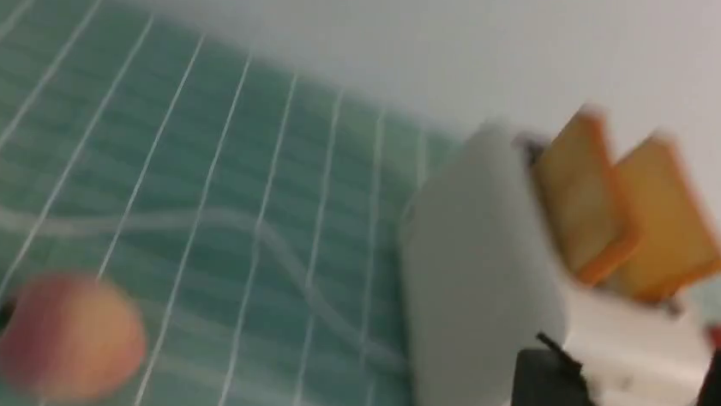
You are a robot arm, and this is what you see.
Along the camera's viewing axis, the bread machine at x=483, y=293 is 47 cm out.
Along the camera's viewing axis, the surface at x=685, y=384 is 45 cm out.
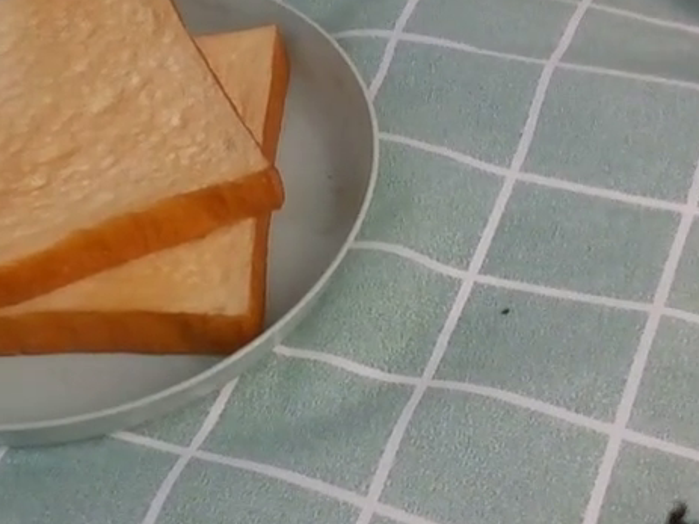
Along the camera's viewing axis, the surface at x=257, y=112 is 40 cm out.
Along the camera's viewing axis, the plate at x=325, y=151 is 40 cm out.
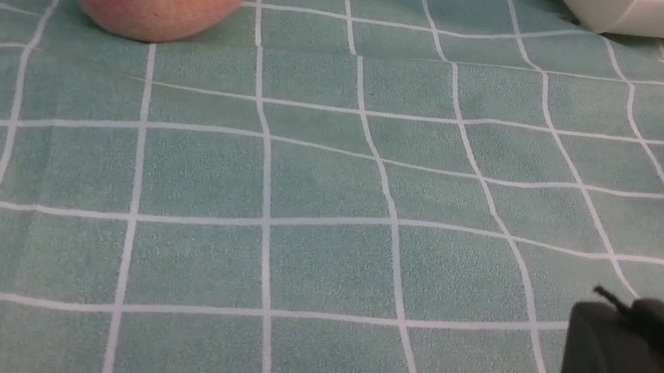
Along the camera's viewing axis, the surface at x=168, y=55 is 32 cm out.
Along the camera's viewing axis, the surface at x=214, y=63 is 32 cm out.
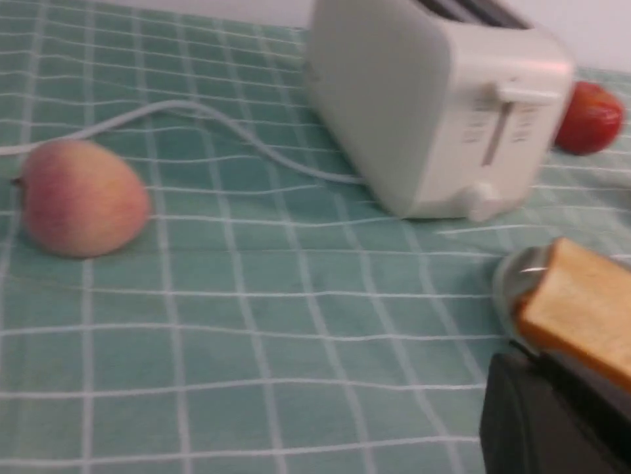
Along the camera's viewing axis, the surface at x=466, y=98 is 41 cm out.
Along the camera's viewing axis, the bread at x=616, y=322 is 40 cm out.
